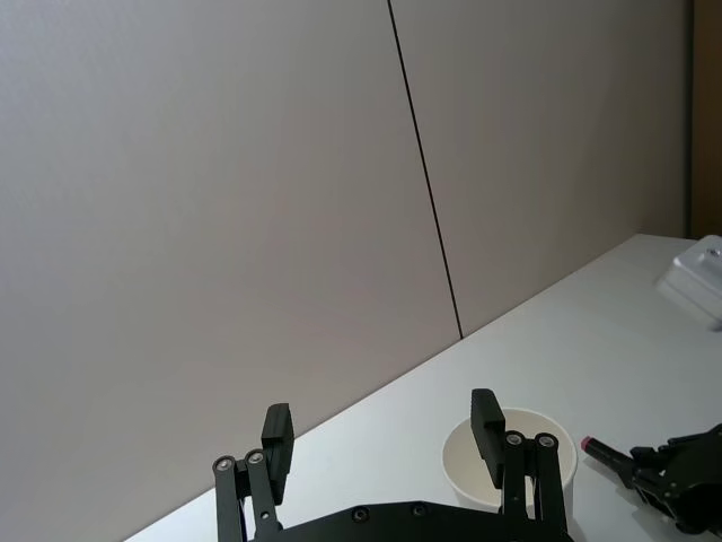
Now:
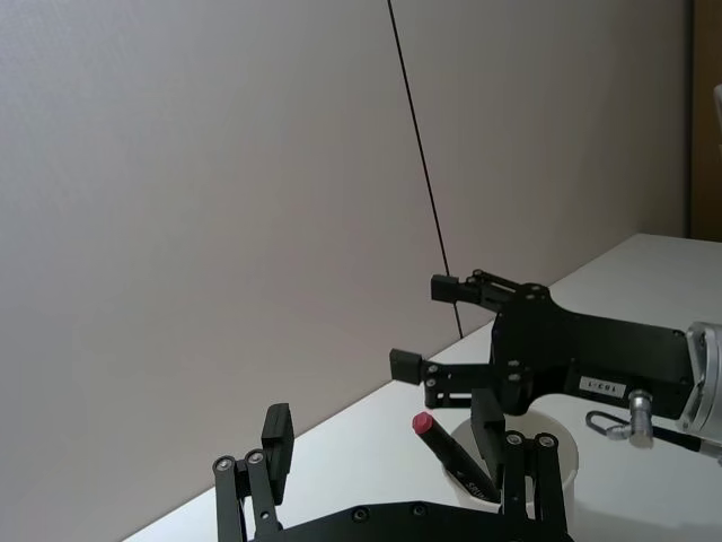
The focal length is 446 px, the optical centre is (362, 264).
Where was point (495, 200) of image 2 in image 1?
[495, 199]
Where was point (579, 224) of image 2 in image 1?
[578, 223]
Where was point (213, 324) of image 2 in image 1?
[213, 324]
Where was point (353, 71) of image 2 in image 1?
[353, 70]
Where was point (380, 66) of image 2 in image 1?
[380, 65]
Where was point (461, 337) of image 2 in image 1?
[462, 337]
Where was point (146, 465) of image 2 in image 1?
[146, 466]
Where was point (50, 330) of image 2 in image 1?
[49, 330]
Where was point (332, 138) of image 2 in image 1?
[331, 137]
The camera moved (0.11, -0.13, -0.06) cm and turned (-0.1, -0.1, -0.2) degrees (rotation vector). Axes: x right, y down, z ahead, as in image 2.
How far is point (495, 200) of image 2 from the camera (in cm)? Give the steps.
Same point in image 1: (495, 199)
Lens distortion: small
Without the rotation = (495, 199) rotated by (0.1, 0.1, 0.2) degrees = (496, 199)
Parallax in x = 496 − 495 = 1 px, too small to triangulate
Depth by eye ≈ 61.8 cm
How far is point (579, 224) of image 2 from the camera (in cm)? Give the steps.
Same point in image 1: (578, 223)
Lens distortion: small
Without the rotation = (578, 223) rotated by (0.1, 0.1, 0.2) degrees = (579, 223)
Parallax in y = 223 − 224 = -1 px, too small to triangulate
Depth by eye ≈ 71.0 cm
